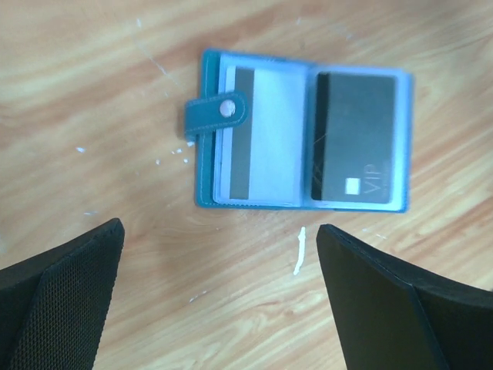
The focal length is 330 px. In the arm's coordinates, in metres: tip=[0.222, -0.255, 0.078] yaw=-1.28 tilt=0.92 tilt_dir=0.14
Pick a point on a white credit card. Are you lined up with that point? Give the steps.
White credit card: pixel (258, 148)
Where the gripper would land if lowered straight down: (200, 219)
Offset right in the picture: about 0.036 m
Offset up in the picture: about 0.047 m
Picture right, in the arm's axes = (cos(yaw), sin(yaw)) = (cos(-1.28), sin(-1.28)) = (0.287, -0.958)
Picture up, in the arm's axes = (-sin(yaw), cos(yaw)) = (0.958, 0.287)
Move = offset right * picture right + offset up * picture up = 0.036 * (0.287, -0.958) + 0.047 * (0.958, 0.287) = (0.055, -0.021) m
New position = tip + move = (0.222, -0.255) + (0.055, -0.021) = (0.277, -0.276) m
Distance to move = sqrt(0.055^2 + (-0.021)^2) = 0.059 m
Lined up (within 0.02 m)? 0.059 >= 0.02, so no
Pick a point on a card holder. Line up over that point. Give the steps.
Card holder: pixel (299, 125)
Where the gripper would land if lowered straight down: (200, 219)
Offset right in the picture: about 0.064 m
Offset up in the picture: about 0.064 m
Picture right, in the arm's axes = (cos(yaw), sin(yaw)) = (cos(-1.28), sin(-1.28)) = (0.287, -0.958)
Picture up, in the arm's axes = (-sin(yaw), cos(yaw)) = (0.958, 0.287)
Move = offset right * picture right + offset up * picture up = 0.064 * (0.287, -0.958) + 0.064 * (0.958, 0.287) = (0.080, -0.043) m
New position = tip + move = (0.222, -0.255) + (0.080, -0.043) = (0.302, -0.298) m
Distance to move = sqrt(0.080^2 + (-0.043)^2) = 0.091 m
Lined up to begin with (within 0.02 m)? 0.091 >= 0.02, so no
